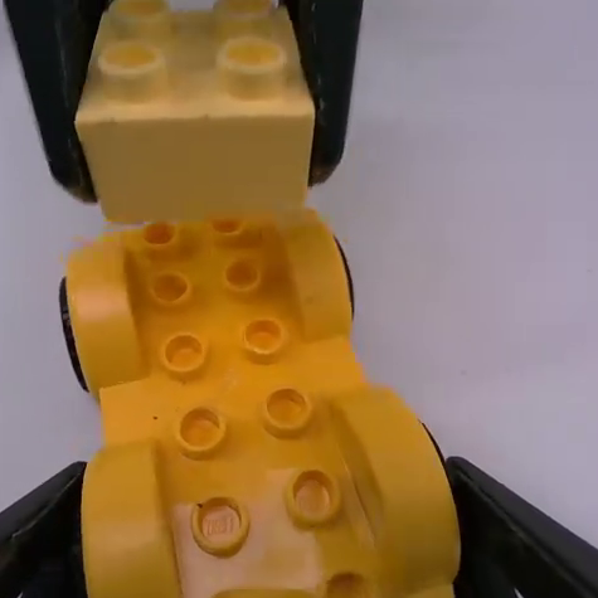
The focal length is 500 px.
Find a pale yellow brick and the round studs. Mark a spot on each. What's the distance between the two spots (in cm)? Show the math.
Pale yellow brick: at (208, 165), depth ≈ 7.2 cm
Round studs: at (203, 432), depth ≈ 8.6 cm
Difference across the image ≈ 4.2 cm
Depth difference = 8.6 - 7.2 = 1.4 cm
Distance = sqrt(difference across the image^2 + depth difference^2) = sqrt(4.2^2 + 1.4^2) = 4.4 cm
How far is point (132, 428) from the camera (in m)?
0.086
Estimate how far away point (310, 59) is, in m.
0.068
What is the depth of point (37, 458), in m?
0.108
